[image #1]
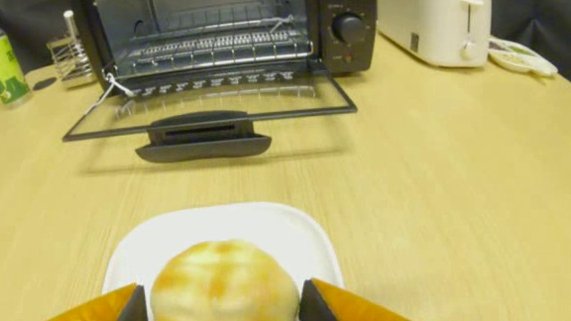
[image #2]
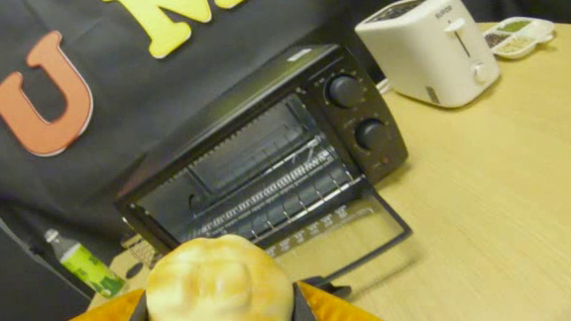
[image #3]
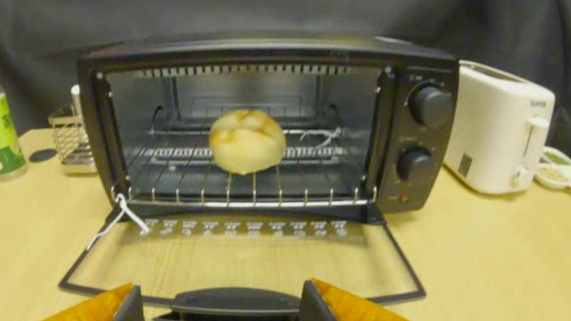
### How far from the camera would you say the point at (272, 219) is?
0.324 metres.

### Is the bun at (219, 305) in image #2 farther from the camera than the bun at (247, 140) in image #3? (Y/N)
N.

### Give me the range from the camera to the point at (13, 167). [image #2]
0.671 metres.

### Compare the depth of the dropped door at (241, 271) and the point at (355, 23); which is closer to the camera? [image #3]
The dropped door at (241, 271).

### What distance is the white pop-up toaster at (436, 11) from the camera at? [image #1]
0.355 metres.

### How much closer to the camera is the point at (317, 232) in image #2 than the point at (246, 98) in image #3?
0.069 metres.

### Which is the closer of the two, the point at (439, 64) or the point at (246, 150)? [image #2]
The point at (439, 64).

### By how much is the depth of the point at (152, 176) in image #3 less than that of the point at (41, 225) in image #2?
0.417 metres.

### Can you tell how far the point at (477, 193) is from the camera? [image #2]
0.288 metres.

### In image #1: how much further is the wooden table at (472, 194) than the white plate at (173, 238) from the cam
0.032 metres.

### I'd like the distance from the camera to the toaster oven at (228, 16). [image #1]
0.482 metres.

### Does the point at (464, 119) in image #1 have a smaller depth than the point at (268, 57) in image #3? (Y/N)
N.

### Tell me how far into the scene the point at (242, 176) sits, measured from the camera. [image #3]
0.311 metres.

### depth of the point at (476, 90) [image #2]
0.389 metres.

